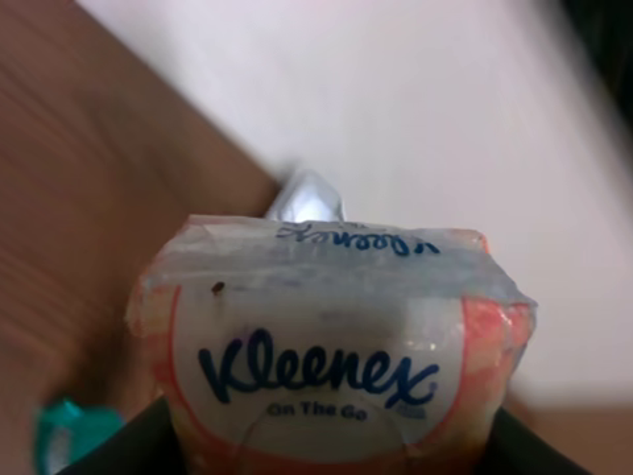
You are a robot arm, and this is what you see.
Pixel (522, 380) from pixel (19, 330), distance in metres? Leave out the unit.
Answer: 0.946
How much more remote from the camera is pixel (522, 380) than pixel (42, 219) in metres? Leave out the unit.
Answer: 0.528
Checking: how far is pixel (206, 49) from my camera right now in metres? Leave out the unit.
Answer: 0.490
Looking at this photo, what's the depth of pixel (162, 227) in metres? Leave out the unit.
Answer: 0.496
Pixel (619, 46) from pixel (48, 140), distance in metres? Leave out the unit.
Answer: 0.552
